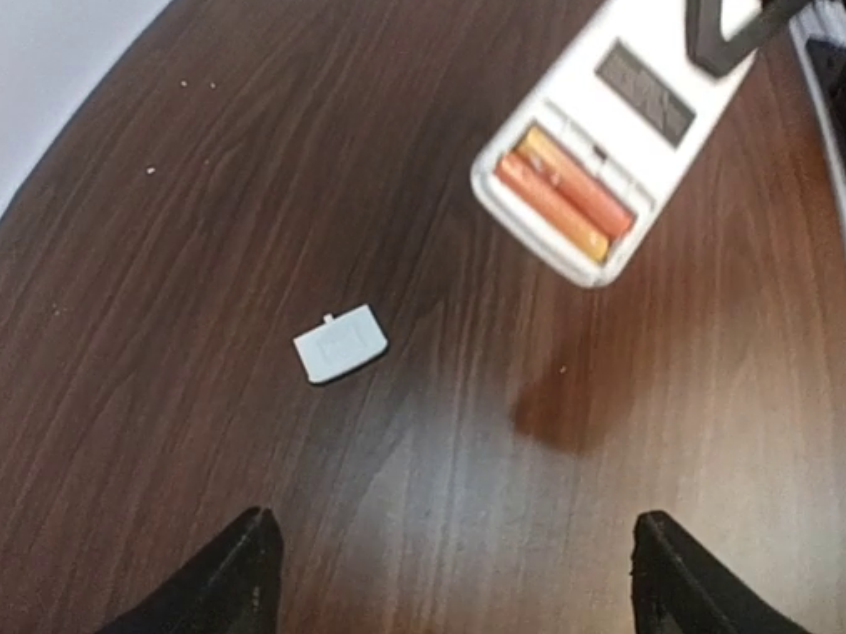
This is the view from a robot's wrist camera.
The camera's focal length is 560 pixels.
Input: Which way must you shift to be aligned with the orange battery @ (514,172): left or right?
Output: From what I can see, right.
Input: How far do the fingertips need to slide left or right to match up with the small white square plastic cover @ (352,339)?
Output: Should be 6.0 cm to the left.
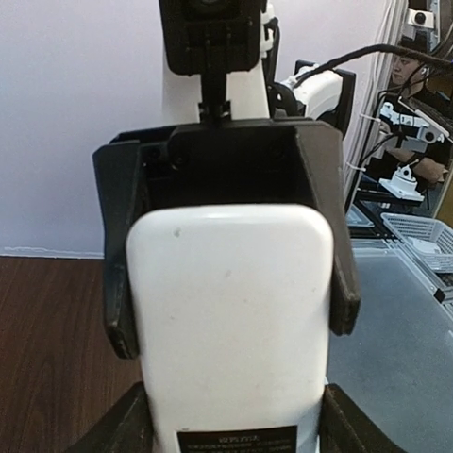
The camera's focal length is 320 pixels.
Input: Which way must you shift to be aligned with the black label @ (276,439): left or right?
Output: From what I can see, right.
